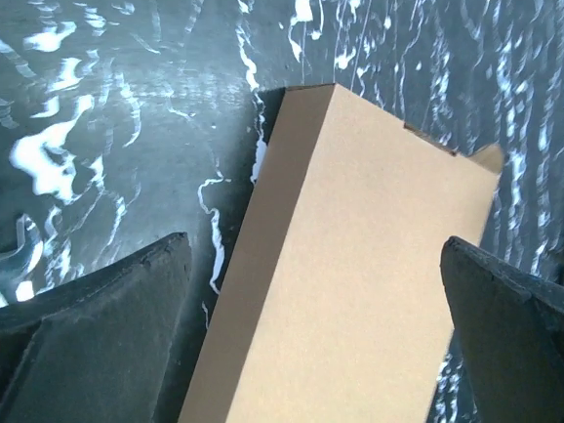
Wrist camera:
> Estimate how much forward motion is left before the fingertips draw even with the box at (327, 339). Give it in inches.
0.7 inches.
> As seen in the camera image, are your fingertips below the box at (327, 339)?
No.
